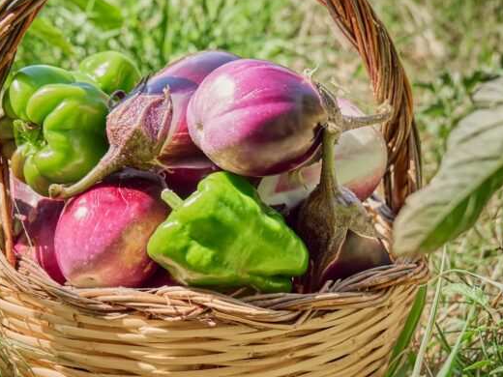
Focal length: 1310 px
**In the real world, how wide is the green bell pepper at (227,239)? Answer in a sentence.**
A gripper closing on the green bell pepper at (227,239) needs an opening of about 6.9 cm.

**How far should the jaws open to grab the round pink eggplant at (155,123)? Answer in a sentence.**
The round pink eggplant at (155,123) is roughly 7.5 cm across.

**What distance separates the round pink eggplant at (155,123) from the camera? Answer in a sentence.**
Seen from the camera, the round pink eggplant at (155,123) lies at a depth of 84.7 cm.

